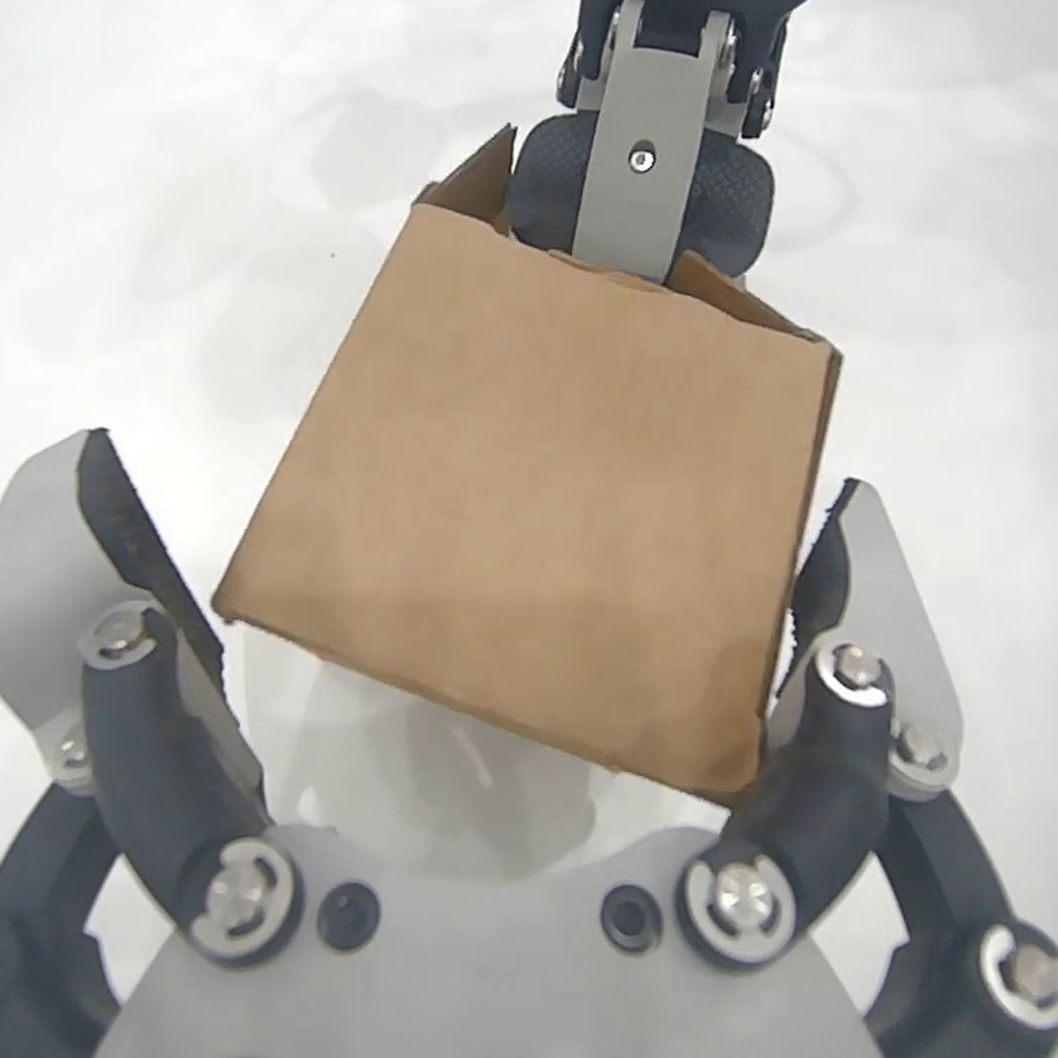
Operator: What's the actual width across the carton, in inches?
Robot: From the image, the width of the carton is estimated at 3.2 inches.
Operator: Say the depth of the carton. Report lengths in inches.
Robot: The distance from the camera to the carton is 4.0 inches.
